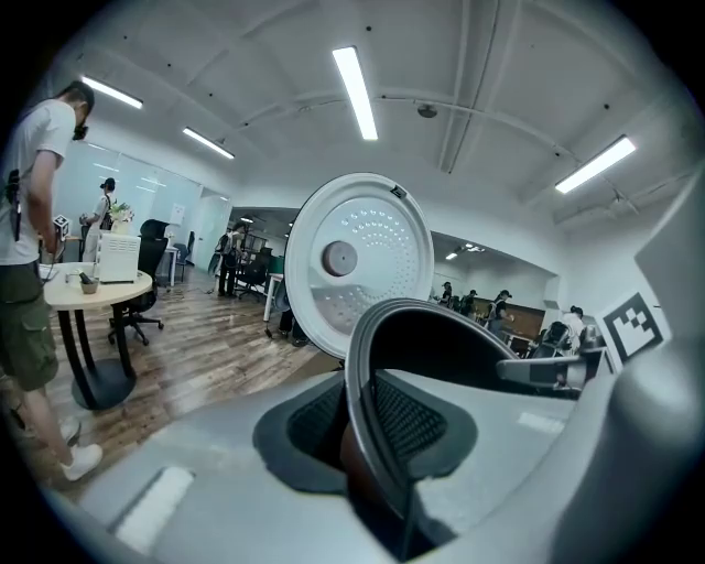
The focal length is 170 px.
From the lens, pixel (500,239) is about 2.28 meters away.
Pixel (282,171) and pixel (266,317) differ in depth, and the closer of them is pixel (266,317).
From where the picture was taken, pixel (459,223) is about 2.47 meters away.
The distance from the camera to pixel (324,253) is 0.18 meters.
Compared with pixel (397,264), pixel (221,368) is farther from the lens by 0.82 meters.
